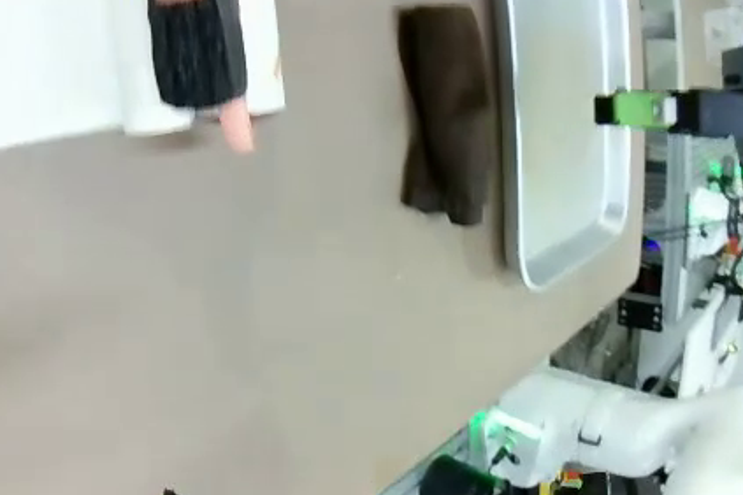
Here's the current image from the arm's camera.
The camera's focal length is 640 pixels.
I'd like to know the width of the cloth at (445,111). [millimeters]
About 60 mm.
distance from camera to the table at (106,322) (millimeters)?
About 322 mm.
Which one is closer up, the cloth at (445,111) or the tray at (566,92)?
The cloth.
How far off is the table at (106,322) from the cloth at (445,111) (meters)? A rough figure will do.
About 0.28 m.
